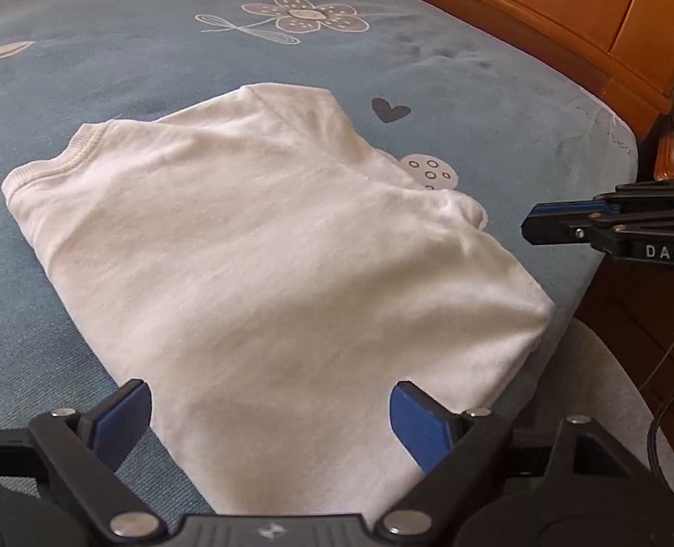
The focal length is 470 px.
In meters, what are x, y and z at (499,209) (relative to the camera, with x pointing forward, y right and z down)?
(0.348, 0.128, -0.050)

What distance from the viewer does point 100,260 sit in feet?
0.63

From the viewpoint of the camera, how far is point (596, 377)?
0.29m

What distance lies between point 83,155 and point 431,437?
0.796 feet

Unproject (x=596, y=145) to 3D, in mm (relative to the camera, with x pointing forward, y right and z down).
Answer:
(495, 327, -156)

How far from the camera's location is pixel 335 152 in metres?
0.28

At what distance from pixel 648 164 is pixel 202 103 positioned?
641 millimetres

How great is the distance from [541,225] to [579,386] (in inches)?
4.52

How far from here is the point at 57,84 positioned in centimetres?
32.5

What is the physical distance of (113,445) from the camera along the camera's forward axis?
0.315ft

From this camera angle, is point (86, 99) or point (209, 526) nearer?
point (209, 526)

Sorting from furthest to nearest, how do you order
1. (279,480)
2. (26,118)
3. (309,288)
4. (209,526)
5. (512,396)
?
1. (26,118)
2. (512,396)
3. (309,288)
4. (279,480)
5. (209,526)

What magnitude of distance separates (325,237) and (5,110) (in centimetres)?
29.0

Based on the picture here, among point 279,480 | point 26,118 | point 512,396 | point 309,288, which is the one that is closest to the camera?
point 279,480

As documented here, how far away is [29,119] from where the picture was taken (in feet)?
0.94

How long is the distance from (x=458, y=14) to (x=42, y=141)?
718mm

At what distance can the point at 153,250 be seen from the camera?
0.20 m

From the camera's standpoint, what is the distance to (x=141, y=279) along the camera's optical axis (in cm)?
19.0

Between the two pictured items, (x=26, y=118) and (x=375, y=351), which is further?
(x=26, y=118)

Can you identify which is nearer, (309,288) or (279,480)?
(279,480)

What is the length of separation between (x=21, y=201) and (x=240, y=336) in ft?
0.47

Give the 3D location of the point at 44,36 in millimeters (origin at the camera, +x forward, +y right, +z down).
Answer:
(380, -306, -262)

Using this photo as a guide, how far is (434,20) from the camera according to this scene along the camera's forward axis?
0.64 meters
